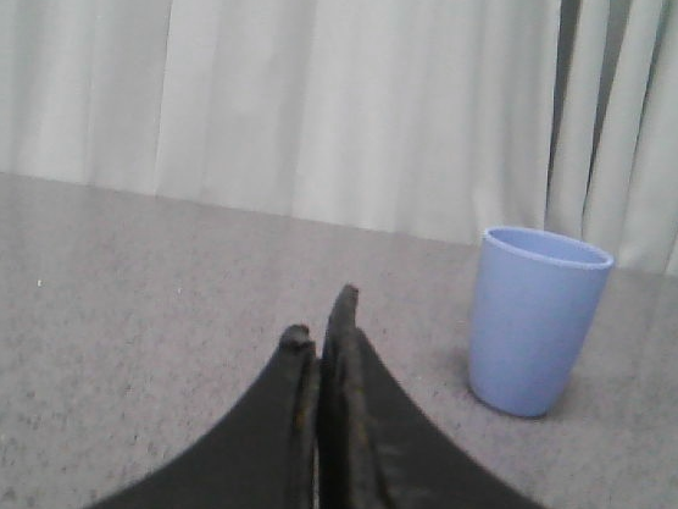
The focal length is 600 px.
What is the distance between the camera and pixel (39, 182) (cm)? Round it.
~77 centimetres
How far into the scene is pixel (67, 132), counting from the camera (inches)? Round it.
~30 inches
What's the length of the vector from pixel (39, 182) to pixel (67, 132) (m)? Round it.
~0.07 metres
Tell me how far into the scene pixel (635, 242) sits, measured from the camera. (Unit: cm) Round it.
~82 centimetres
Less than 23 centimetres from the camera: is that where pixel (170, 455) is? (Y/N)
N
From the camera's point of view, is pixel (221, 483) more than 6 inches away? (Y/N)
N
